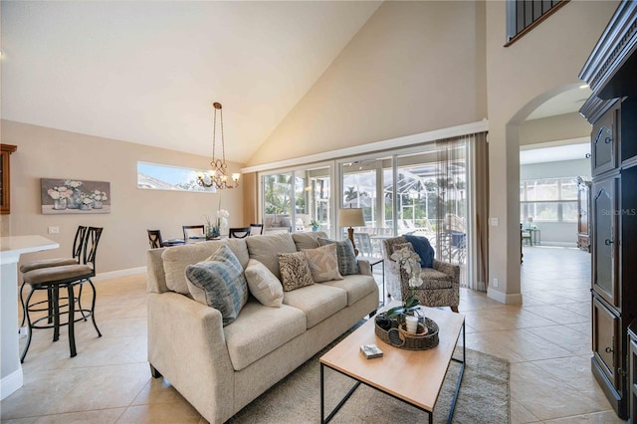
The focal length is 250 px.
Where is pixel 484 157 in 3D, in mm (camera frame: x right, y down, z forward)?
(2508, -821, 3801)

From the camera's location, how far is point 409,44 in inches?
175

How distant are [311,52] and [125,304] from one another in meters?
5.41

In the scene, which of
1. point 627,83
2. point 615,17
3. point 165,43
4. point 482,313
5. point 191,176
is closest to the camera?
point 615,17

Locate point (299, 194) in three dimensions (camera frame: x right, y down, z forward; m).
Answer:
(-0.50, -0.45, 6.50)

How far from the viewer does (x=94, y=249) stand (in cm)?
286

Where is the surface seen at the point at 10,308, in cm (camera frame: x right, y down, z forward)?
(-225, 70, 184)

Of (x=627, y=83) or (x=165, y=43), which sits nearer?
(x=627, y=83)

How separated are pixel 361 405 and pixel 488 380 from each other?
1017 mm

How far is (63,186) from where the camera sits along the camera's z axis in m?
4.36

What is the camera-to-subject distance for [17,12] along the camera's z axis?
115 inches

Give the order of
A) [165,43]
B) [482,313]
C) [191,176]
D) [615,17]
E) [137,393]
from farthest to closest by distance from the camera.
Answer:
[191,176]
[165,43]
[482,313]
[137,393]
[615,17]

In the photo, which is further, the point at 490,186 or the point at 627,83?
the point at 490,186

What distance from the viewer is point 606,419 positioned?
1.56 m

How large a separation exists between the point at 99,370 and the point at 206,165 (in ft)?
17.3

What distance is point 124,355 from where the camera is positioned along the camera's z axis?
2.29m

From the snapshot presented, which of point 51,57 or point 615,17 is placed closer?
point 615,17

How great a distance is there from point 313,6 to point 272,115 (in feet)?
7.97

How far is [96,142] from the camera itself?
4.74 metres

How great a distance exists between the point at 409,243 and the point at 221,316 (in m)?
2.45

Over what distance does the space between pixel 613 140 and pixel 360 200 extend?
12.6 feet

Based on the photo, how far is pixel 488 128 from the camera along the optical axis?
143 inches
